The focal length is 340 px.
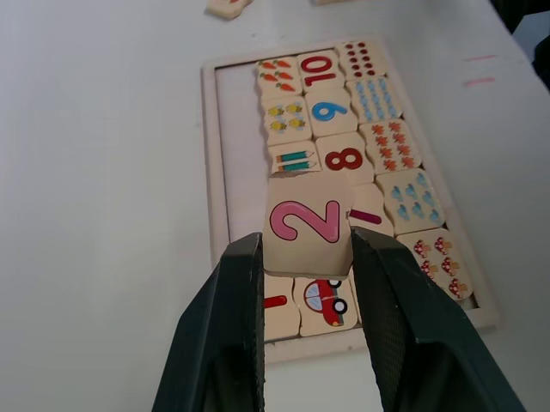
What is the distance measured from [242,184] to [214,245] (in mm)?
39

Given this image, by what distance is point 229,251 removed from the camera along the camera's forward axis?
0.284 ft

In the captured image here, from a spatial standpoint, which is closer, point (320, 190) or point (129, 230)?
point (320, 190)

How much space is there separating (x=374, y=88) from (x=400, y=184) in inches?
2.83

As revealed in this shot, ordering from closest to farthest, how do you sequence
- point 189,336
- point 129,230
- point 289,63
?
point 189,336 < point 129,230 < point 289,63

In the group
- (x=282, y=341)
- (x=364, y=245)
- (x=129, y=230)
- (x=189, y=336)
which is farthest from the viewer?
(x=129, y=230)

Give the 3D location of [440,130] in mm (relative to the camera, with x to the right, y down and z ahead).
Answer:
(102, -46, 206)

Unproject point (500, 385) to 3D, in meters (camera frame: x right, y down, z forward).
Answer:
(0.035, 0.028, 0.052)

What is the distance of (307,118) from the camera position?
0.214m

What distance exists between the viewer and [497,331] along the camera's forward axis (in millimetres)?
157

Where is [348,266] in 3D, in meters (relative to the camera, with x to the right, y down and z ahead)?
(0.021, 0.017, 0.096)

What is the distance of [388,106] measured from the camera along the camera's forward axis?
21.4 centimetres

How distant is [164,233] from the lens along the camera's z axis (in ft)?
0.635

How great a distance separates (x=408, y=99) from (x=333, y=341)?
6.15 inches

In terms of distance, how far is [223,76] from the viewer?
0.241 meters

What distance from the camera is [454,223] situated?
179 millimetres

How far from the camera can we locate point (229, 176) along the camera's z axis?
20.4 cm

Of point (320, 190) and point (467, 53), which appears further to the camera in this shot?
point (467, 53)

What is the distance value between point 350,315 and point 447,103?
5.90 inches

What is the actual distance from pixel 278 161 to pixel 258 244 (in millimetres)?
115

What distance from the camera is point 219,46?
25.7 centimetres

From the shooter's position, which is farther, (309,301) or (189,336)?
(309,301)

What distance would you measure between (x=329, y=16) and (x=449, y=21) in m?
0.088
